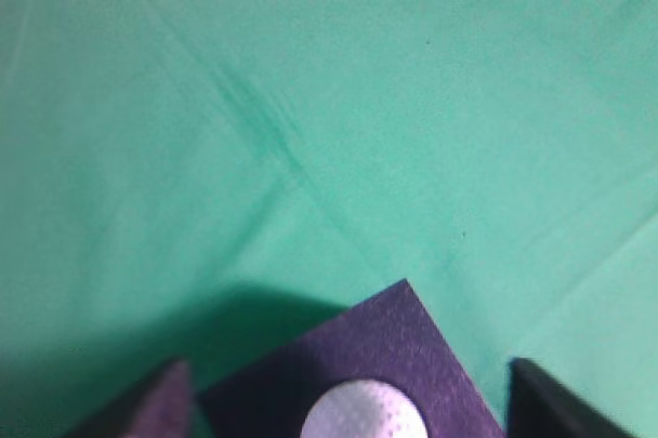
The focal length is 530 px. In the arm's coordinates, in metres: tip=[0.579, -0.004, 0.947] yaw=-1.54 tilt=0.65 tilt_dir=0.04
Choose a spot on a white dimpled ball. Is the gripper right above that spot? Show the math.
White dimpled ball: pixel (364, 435)
Spot straight below the gripper: (341, 354)
Gap right in the image: about 0.007 m
Gap up in the image: about -0.023 m
Image right, in the arm's axes = (cos(yaw), sin(yaw)) = (cos(-1.54), sin(-1.54)) = (0.031, -1.000)
Image up, in the arm's axes = (-sin(yaw), cos(yaw)) = (1.000, 0.031)
Move = gap right * image right + gap up * image up = 0.007 * (0.031, -1.000) + (-0.023) * (1.000, 0.031) = (-0.023, -0.008) m
New position = tip + move = (0.579, -0.004) + (-0.023, -0.008) = (0.556, -0.012) m
Distance to move = sqrt((-0.023)^2 + (-0.008)^2) = 0.024 m
Lined up (within 0.02 m)? 0.024 >= 0.02, so no
